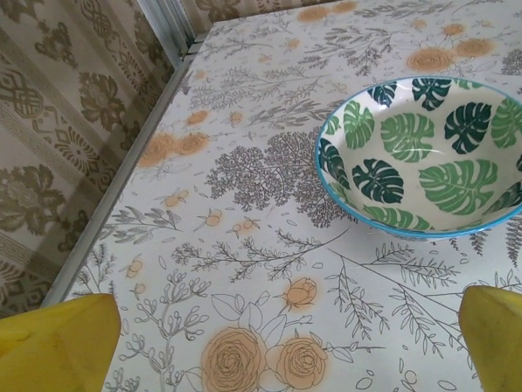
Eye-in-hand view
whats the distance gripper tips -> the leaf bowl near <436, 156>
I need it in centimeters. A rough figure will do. 19
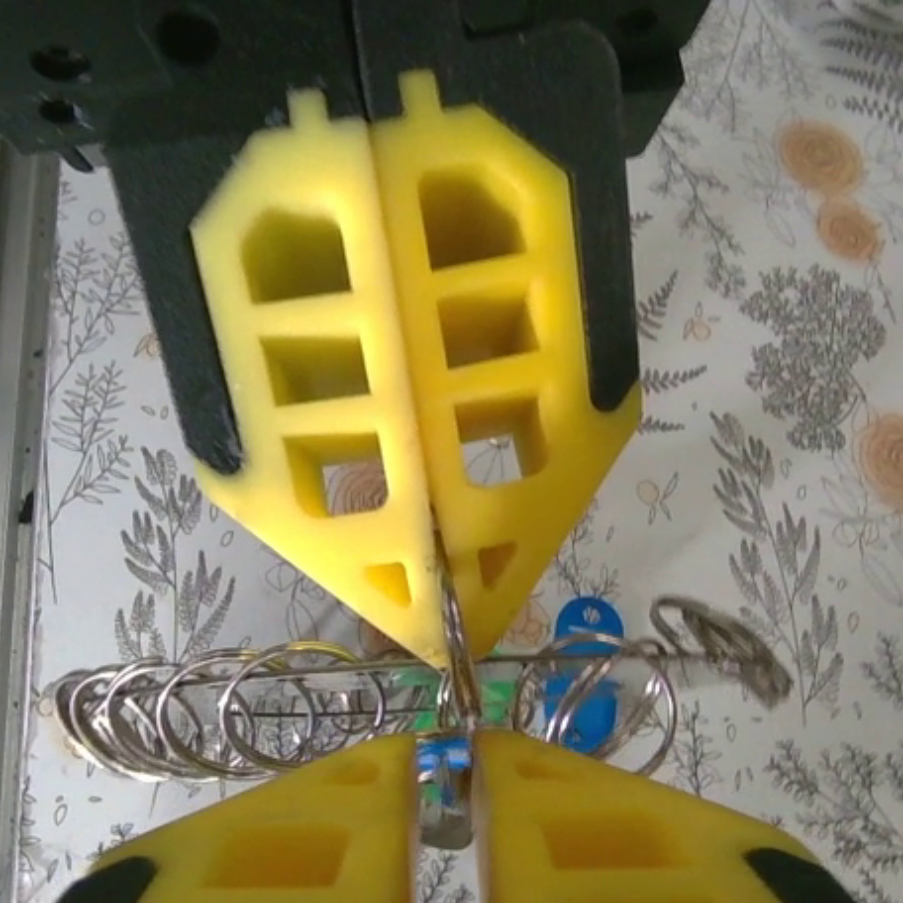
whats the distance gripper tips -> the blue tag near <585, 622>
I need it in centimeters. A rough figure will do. 16
